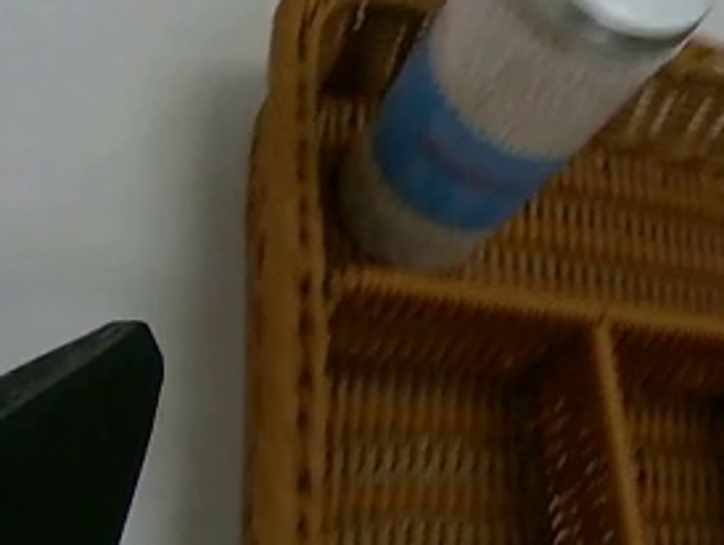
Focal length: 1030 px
Seen from the camera, the surface at [466, 125] lies at a depth of 0.293 meters.
The z-distance from the camera to the surface at [690, 117] is 0.419 meters.
In this image, the depth of the surface at [688, 165] is roughly 0.436 meters.
The picture puts the surface at [471, 414] at a depth of 0.351 meters.
Measured in 3D, the distance from the surface at [688, 165] to the surface at [284, 390] is 0.242 meters.
For the surface at [284, 390] versus the surface at [358, 130], closer to the camera is the surface at [284, 390].
